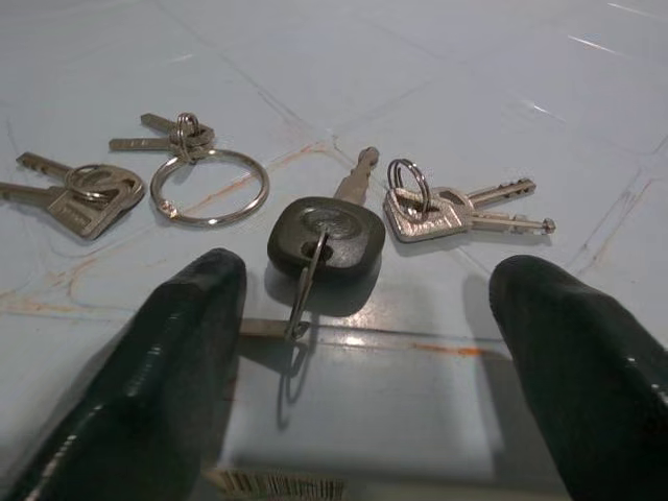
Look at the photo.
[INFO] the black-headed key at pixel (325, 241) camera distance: 11.4 cm
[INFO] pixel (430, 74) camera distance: 21.5 cm
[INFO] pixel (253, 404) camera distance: 9.3 cm
